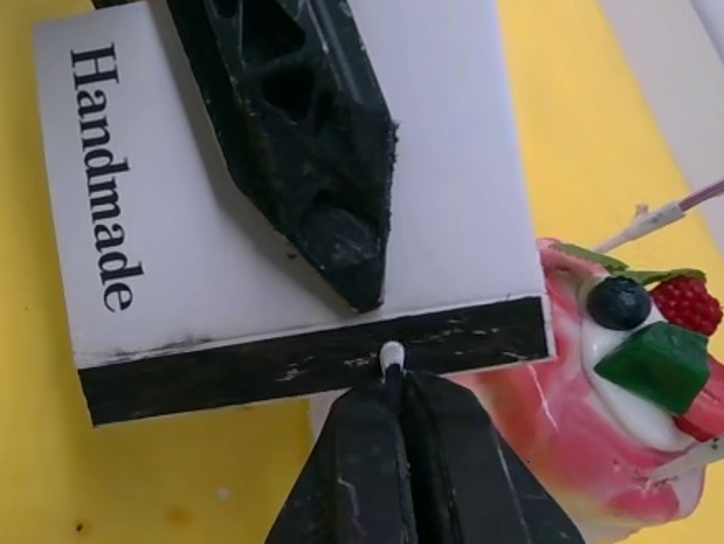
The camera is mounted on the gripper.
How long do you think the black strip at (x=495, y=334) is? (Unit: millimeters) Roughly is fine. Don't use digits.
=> Seventy-nine millimetres
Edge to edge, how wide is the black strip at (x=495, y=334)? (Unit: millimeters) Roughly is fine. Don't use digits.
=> Ten millimetres
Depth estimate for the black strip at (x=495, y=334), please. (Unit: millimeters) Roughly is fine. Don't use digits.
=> One hundred nine millimetres
